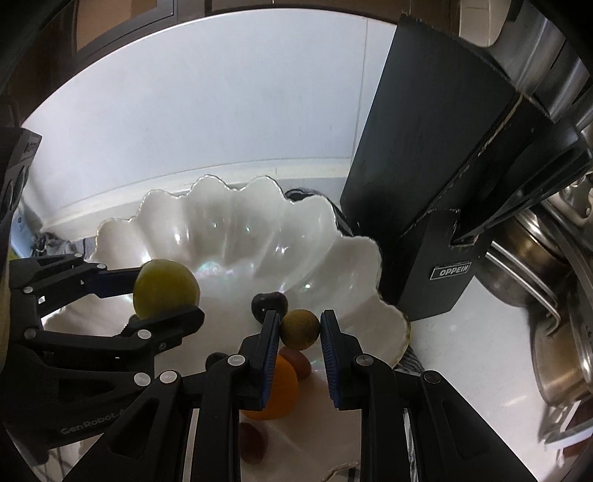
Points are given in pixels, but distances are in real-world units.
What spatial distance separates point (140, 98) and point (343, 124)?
0.240m

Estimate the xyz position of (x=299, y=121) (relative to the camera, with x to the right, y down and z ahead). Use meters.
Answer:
(-0.001, -0.150, 0.225)

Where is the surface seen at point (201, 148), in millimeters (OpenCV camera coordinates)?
(-116, -126, 230)

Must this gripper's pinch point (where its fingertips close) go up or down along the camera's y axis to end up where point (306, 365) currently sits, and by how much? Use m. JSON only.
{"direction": "down", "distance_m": 0.040}

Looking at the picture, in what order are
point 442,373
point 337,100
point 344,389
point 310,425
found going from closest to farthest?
point 344,389 < point 310,425 < point 442,373 < point 337,100

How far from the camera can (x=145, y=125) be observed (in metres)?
0.188

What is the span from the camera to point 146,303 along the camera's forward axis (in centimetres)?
11.4

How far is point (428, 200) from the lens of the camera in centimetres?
10.4

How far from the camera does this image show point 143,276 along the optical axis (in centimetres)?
11.8

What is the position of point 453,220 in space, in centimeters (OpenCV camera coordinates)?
(9.2, -2.1, 11.4)

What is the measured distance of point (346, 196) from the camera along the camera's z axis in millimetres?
244

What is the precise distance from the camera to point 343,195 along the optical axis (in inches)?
10.19

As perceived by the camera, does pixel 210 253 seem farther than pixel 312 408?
Yes

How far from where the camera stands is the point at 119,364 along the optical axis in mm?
66

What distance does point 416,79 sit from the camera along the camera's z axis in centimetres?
8.6

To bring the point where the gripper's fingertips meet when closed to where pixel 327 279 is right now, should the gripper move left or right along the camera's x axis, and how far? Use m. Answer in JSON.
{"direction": "right", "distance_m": 0.020}

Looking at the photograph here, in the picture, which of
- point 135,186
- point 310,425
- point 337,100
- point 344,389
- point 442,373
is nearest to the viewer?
point 344,389

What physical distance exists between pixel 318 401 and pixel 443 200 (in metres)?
0.145

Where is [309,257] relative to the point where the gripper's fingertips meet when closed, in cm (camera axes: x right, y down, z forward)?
(0.7, -3.4, 6.2)

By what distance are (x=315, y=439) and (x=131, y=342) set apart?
125 mm

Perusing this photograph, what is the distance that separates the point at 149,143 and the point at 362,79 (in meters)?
0.256

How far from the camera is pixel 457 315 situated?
192 millimetres

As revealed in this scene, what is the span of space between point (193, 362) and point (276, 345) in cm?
10.2

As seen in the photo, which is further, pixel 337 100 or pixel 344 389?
pixel 337 100

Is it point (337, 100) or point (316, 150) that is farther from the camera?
point (316, 150)

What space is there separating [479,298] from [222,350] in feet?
0.907

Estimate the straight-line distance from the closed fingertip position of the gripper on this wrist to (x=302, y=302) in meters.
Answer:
0.053
